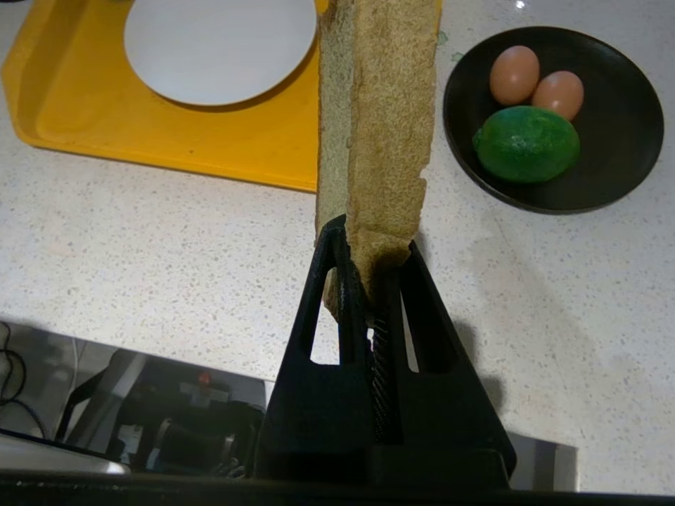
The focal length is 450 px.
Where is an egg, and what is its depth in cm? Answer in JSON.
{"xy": [516, 65], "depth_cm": 41.5}
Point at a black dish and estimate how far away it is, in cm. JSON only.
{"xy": [619, 121], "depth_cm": 43.0}
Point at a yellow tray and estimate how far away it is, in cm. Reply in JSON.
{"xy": [84, 109], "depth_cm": 47.5}
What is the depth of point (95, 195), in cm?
44.7
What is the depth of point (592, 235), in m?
0.41
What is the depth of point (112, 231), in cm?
43.4
